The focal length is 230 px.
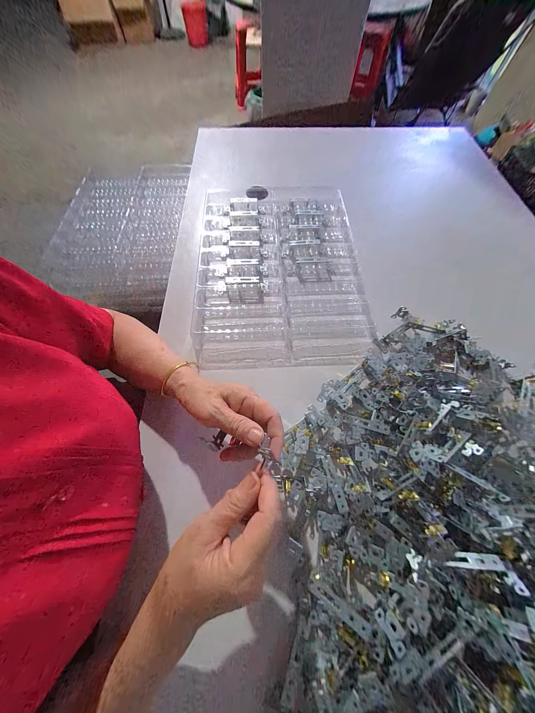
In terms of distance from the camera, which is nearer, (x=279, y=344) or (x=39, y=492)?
(x=39, y=492)

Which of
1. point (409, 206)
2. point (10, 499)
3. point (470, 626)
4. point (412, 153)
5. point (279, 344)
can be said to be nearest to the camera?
point (10, 499)

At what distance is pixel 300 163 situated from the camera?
898 millimetres

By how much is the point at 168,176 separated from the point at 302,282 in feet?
2.23

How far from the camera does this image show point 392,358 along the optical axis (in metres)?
0.39

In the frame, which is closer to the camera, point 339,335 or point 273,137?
point 339,335

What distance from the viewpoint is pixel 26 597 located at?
0.15m

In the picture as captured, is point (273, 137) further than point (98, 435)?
Yes

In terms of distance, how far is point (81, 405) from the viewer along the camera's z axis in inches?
9.00

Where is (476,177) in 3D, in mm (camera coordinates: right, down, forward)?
(657, -565, 709)

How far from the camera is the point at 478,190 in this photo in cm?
72.9

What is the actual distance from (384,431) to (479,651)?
0.22 m

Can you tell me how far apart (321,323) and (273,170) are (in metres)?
0.90

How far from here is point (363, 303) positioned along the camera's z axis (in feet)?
1.48

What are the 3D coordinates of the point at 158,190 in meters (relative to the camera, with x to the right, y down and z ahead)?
(-0.359, -0.546, 0.741)

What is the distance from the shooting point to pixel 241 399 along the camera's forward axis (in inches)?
10.28

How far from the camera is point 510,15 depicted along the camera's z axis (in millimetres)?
1270

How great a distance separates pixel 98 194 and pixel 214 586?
1.02 meters

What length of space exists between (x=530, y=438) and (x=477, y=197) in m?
0.82

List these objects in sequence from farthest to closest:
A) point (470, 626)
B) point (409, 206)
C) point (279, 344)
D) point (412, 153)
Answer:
point (409, 206)
point (412, 153)
point (279, 344)
point (470, 626)

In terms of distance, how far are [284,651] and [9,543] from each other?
0.29 meters

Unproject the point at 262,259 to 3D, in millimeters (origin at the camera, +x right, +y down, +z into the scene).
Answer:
(-12, -224, 518)

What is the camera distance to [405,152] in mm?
773
